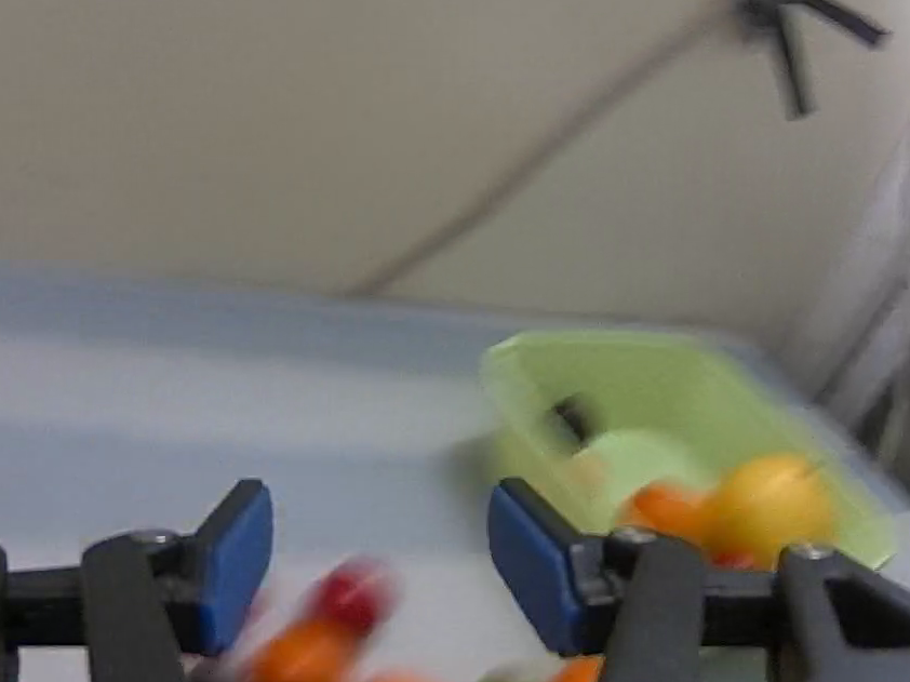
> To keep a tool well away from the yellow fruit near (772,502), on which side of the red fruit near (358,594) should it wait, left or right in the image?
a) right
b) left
b)
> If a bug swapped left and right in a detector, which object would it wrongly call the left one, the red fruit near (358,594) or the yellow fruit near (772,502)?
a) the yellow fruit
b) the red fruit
a)
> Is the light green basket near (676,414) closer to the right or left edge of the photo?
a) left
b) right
b)
